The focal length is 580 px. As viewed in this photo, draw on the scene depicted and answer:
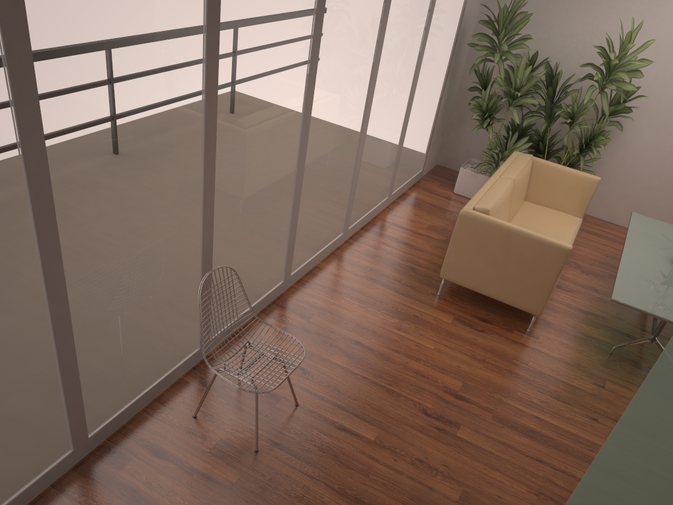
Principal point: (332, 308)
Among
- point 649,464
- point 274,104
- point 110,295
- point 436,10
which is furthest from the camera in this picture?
point 436,10

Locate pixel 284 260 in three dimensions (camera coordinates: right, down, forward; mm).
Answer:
(-359, -370, 4396)

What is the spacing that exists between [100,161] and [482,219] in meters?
2.93

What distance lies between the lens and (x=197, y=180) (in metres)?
3.03

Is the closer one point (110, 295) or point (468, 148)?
point (110, 295)

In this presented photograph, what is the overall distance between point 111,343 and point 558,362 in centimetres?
322

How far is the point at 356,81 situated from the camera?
4.28 meters

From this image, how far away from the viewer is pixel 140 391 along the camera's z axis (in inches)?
132

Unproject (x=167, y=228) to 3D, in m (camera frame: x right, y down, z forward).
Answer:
(-0.84, -0.41, 2.97)

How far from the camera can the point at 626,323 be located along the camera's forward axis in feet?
16.4

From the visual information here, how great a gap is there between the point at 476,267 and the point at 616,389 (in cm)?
136

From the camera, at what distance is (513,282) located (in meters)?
4.54

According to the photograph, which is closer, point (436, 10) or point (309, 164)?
point (309, 164)

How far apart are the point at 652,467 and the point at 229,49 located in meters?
2.69

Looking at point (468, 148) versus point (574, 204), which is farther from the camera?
point (468, 148)

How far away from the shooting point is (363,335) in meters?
4.33

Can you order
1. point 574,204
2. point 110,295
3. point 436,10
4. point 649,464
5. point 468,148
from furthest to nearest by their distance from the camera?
point 468,148
point 574,204
point 436,10
point 110,295
point 649,464

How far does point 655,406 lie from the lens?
7.45ft

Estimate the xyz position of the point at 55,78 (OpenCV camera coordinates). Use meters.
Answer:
(-0.98, -0.82, 2.06)

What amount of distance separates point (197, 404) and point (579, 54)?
17.6 ft

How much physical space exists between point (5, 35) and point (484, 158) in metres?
5.50

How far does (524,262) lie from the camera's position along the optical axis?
14.5ft

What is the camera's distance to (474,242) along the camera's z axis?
454cm
